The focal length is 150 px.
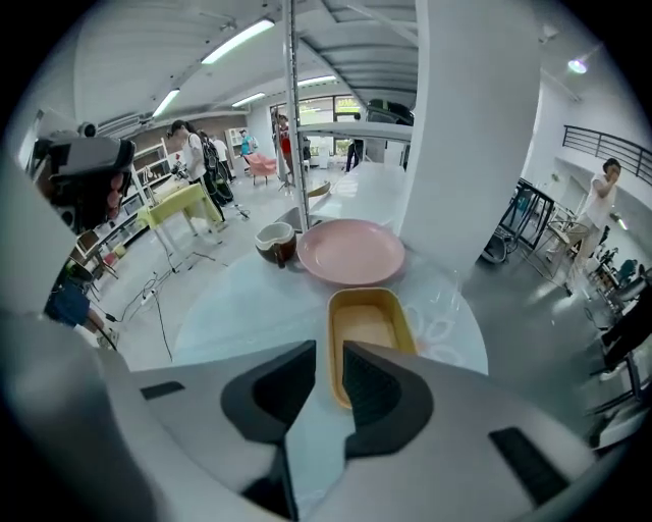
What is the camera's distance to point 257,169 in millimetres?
3189

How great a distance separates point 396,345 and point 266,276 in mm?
293

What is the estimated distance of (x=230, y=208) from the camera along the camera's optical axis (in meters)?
2.491

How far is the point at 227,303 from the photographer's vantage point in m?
0.281

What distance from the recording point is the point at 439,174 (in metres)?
0.261

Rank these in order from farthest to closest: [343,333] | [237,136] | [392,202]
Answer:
[237,136]
[392,202]
[343,333]

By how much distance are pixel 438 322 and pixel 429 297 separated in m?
0.058

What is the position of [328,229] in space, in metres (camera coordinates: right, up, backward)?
(0.003, 0.096, -0.435)

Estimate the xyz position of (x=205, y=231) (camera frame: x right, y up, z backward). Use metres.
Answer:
(-1.843, 0.474, -1.935)

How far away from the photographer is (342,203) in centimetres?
90.4

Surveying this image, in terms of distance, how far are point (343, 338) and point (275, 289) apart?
170mm

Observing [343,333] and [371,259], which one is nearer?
[343,333]

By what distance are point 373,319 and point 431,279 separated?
0.181 m

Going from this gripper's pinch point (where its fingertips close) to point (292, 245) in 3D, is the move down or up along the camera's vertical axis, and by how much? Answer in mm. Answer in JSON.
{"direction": "up", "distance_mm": 95}

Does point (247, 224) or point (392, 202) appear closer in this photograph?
point (392, 202)

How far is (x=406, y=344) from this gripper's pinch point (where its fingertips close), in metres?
0.166

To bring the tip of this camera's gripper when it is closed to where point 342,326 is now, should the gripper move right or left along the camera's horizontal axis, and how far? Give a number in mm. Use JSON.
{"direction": "right", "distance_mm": 32}

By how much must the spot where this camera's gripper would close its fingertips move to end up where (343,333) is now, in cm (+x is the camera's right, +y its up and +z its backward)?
(3.3, -6.1, -12.8)

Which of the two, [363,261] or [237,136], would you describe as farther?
[237,136]

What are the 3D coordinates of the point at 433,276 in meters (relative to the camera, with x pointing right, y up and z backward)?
(0.248, -0.032, -0.318)

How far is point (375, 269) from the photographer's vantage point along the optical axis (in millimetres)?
332

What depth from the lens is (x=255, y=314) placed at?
26.6cm

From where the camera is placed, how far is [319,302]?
0.285 m

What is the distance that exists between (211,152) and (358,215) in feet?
7.647

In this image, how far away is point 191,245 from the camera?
67.39 inches

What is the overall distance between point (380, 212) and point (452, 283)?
609 mm

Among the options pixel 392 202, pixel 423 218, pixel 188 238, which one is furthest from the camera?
pixel 188 238
